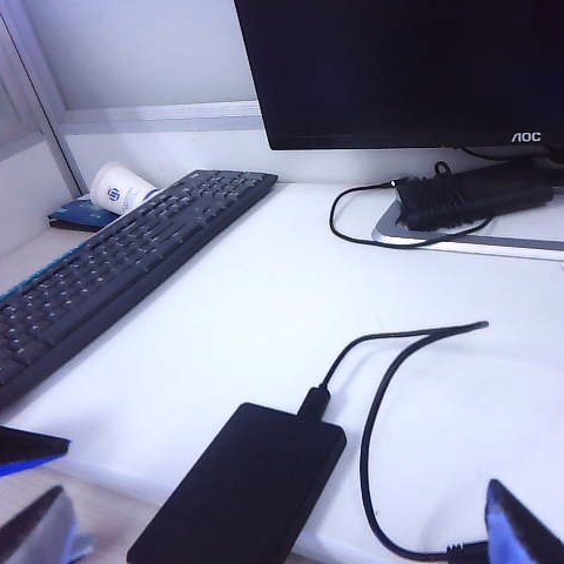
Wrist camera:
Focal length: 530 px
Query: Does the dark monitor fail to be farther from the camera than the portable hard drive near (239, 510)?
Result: no
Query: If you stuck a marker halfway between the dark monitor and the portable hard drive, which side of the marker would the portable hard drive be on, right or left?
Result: left
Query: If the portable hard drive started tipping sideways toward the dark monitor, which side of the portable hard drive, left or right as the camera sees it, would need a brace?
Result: right
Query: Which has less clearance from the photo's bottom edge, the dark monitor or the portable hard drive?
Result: the portable hard drive
